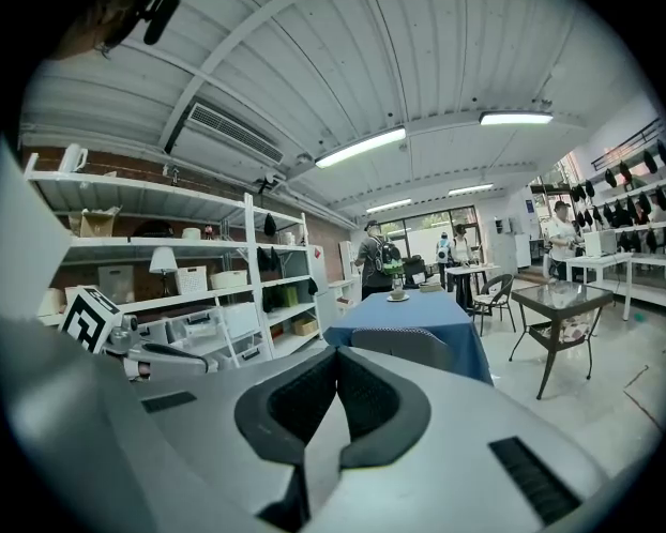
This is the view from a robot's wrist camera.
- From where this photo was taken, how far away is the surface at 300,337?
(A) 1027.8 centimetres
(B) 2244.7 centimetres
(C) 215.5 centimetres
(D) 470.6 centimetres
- C
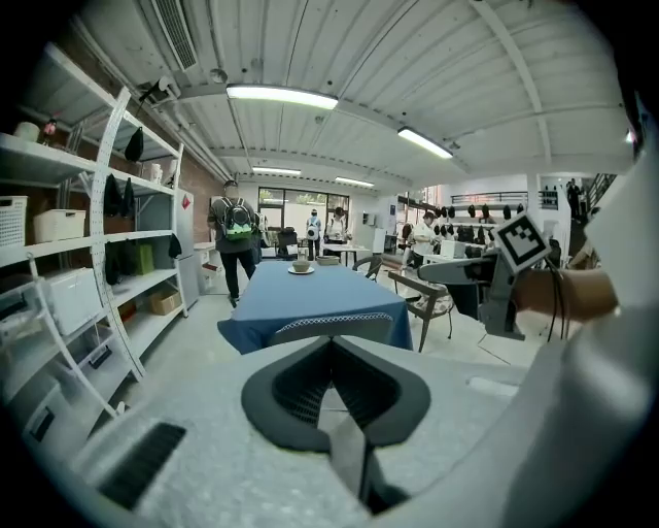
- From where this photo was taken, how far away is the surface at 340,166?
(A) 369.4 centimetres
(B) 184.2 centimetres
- A
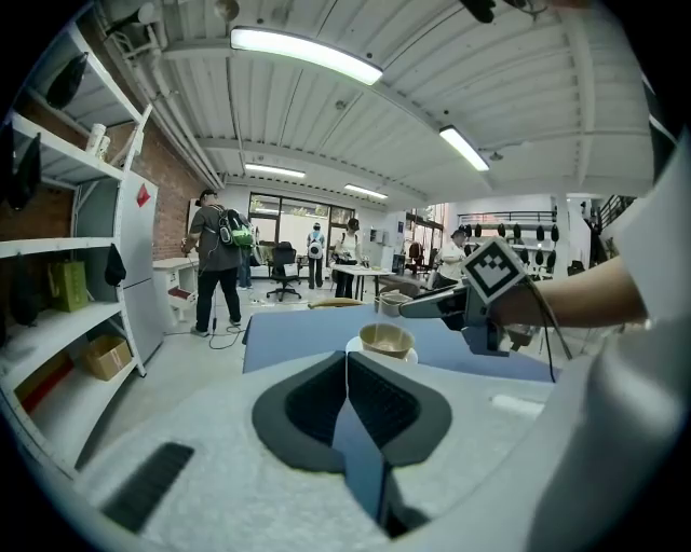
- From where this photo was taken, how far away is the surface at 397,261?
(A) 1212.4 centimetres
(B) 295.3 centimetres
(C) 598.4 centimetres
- C
